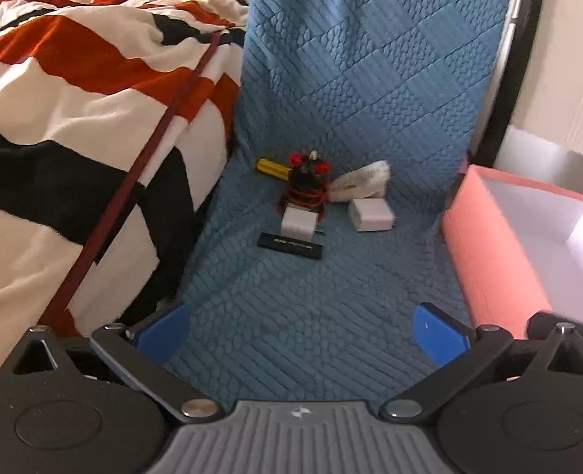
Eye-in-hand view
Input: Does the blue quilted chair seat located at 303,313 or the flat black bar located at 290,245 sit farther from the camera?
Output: flat black bar
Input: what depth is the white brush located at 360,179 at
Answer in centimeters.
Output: 47.2
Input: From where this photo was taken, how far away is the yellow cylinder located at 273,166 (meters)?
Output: 0.493
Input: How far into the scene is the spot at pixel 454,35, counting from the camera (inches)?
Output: 14.4
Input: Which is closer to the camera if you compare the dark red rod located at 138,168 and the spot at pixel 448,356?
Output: spot at pixel 448,356
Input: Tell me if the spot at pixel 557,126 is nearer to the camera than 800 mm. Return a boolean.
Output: True
